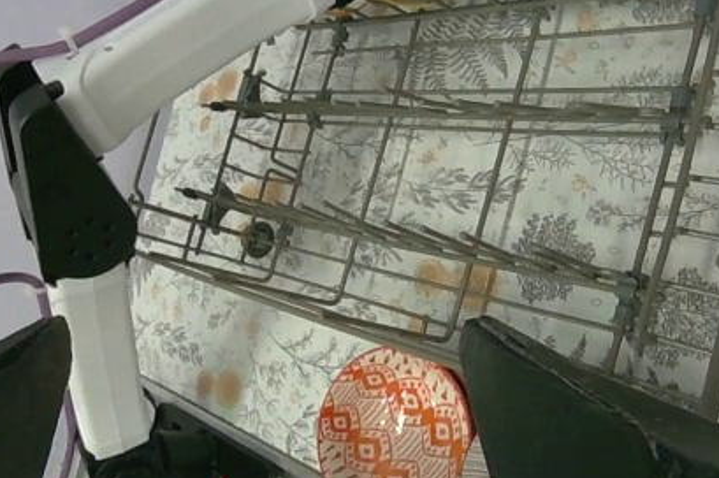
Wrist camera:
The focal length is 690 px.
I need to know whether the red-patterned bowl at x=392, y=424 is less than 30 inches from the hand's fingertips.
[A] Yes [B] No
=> [A] Yes
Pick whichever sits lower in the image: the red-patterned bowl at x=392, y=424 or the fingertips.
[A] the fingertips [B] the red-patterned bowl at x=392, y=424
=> [B] the red-patterned bowl at x=392, y=424
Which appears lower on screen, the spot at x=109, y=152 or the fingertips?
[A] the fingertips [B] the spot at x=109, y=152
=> [A] the fingertips
